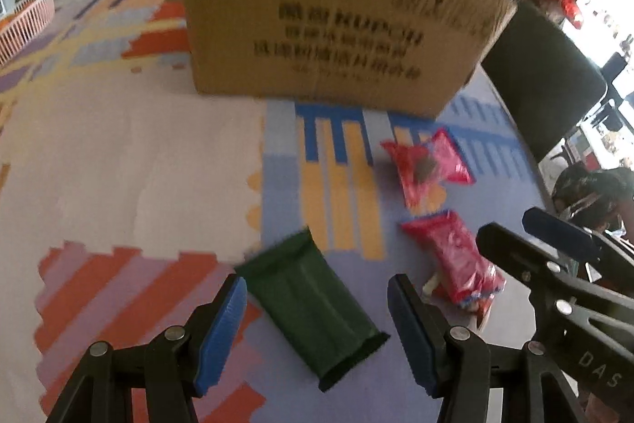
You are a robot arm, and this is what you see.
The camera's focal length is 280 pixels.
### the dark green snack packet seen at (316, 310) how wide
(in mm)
47 millimeters

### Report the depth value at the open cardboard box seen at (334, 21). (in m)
0.157 meters

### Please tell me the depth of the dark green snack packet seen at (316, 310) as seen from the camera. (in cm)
15.4 centimeters

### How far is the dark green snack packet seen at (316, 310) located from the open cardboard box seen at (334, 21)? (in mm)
184 millimeters

